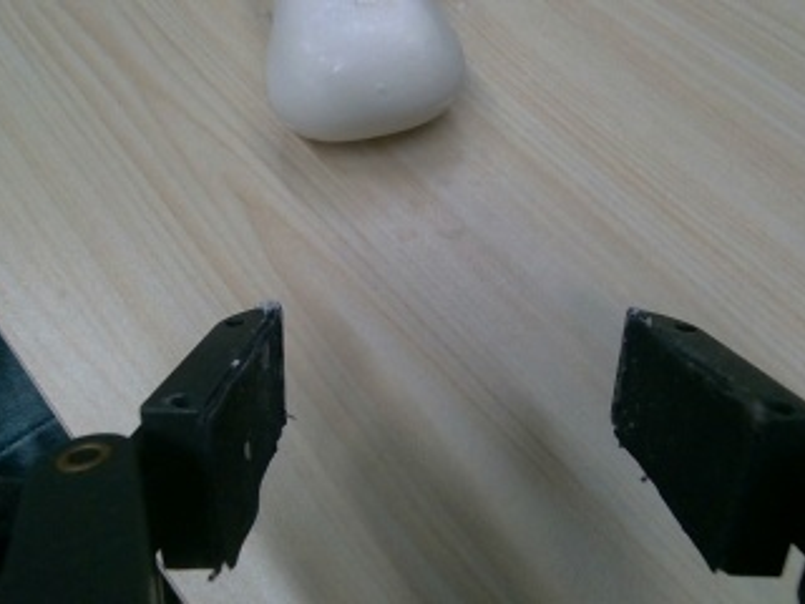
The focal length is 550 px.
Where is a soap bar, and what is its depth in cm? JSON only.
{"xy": [366, 56], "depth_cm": 12.8}
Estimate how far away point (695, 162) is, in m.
0.15
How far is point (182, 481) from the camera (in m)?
0.07
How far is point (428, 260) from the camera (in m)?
0.14
